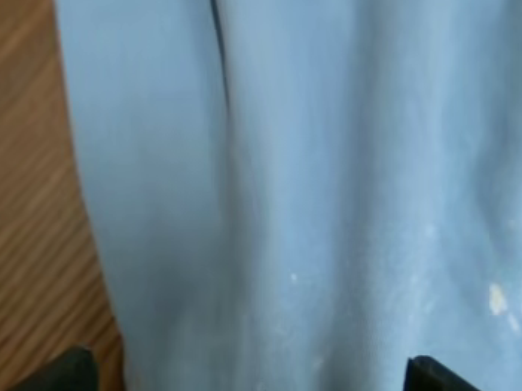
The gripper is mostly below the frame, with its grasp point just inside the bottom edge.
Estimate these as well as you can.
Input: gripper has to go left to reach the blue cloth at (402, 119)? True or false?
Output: false
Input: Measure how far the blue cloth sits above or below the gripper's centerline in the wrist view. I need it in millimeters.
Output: up by 21
